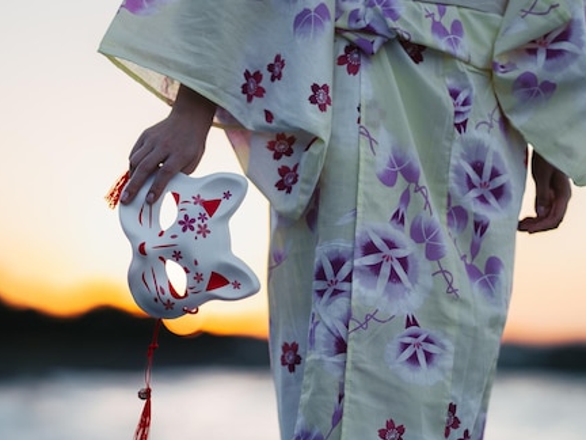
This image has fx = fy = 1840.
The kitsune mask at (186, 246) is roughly 17 centimeters across.
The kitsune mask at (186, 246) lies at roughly 215 centimeters from the camera.
